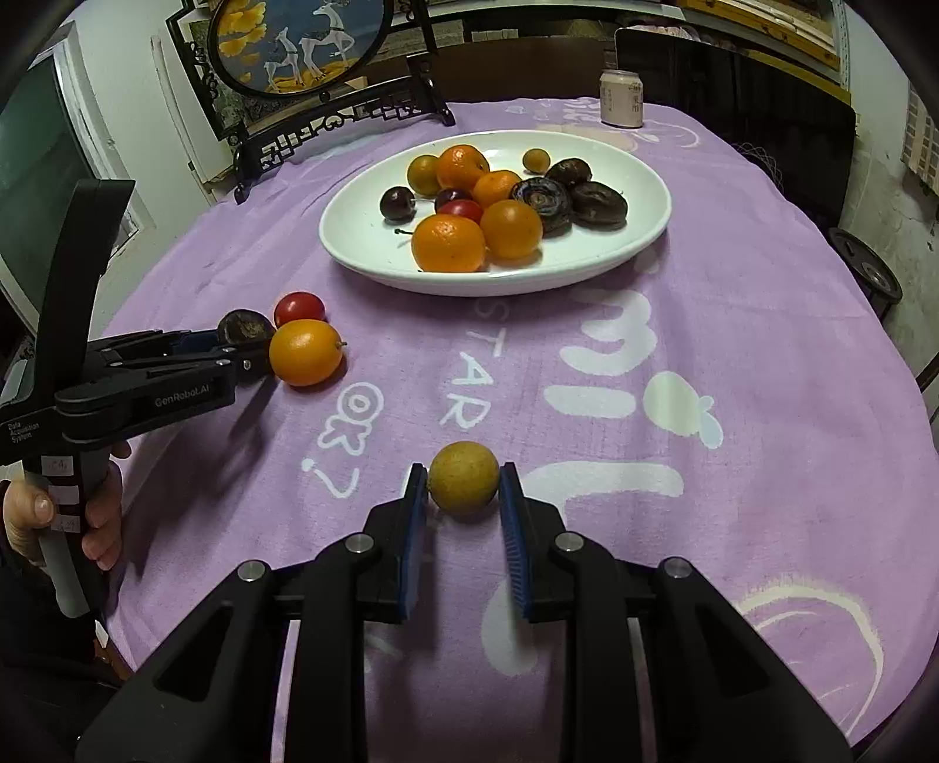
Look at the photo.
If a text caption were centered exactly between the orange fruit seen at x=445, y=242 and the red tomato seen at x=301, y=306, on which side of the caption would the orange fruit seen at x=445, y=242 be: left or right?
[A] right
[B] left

A

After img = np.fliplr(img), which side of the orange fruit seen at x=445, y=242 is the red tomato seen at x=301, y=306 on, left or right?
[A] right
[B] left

A

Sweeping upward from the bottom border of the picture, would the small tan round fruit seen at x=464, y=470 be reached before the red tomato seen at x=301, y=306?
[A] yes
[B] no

A

